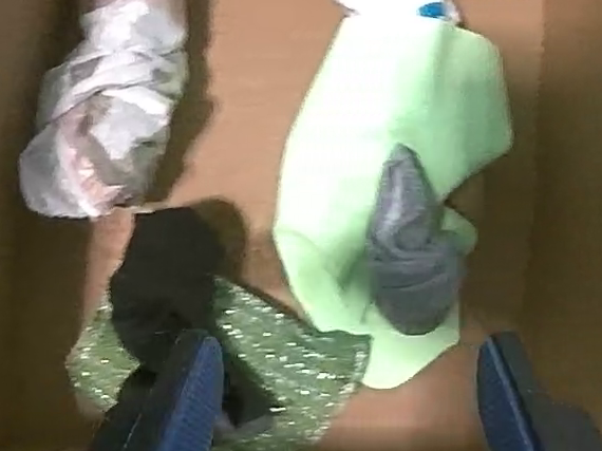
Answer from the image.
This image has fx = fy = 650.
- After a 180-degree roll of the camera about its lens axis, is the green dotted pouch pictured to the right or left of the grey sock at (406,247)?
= right
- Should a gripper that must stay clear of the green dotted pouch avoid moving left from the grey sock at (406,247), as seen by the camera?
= yes
